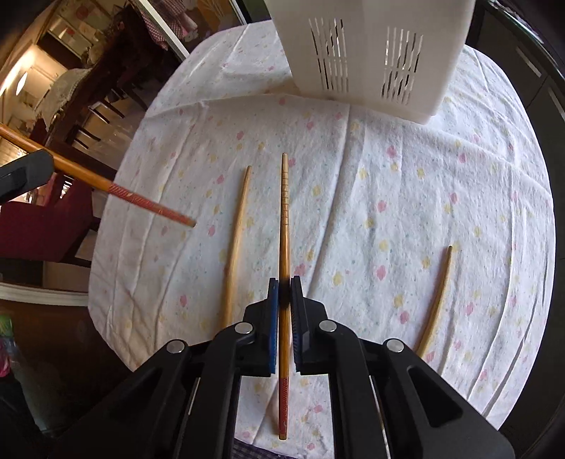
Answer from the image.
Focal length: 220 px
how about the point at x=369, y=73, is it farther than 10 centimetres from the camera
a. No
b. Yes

b. Yes

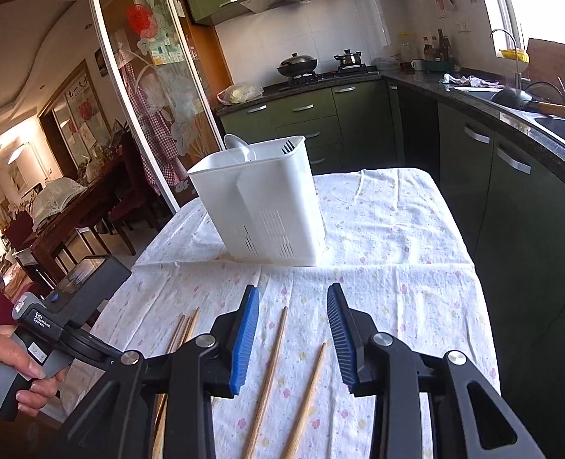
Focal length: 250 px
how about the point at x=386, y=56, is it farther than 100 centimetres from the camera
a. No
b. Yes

b. Yes

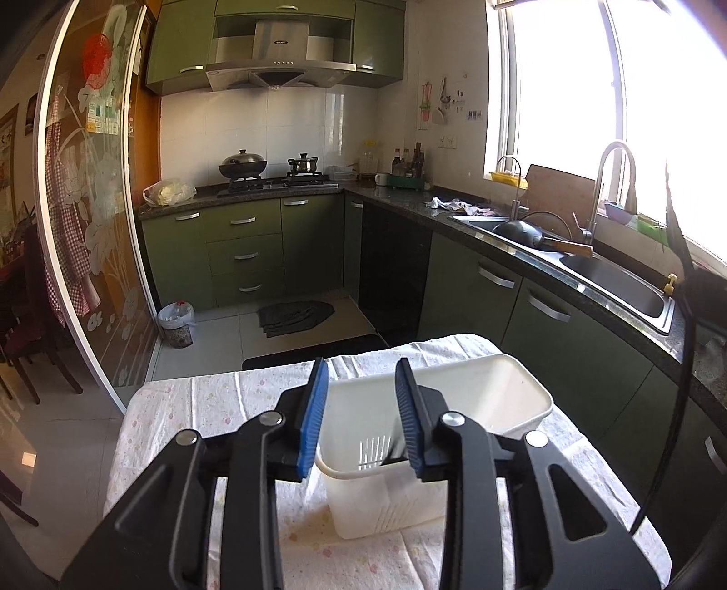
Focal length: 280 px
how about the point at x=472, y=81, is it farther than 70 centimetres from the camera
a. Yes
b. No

a. Yes

